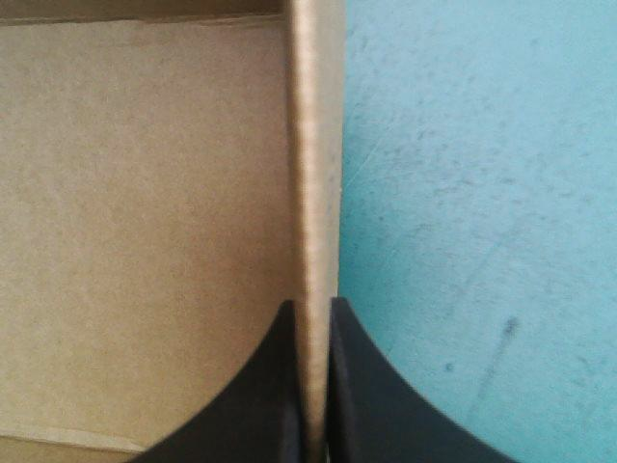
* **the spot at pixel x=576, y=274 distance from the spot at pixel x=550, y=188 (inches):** 1.8
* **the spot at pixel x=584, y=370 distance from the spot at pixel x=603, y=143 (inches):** 4.6
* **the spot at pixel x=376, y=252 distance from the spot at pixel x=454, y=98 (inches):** 3.5
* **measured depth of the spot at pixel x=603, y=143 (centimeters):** 24.2
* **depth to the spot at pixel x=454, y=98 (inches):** 9.7
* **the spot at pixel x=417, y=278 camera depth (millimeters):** 254
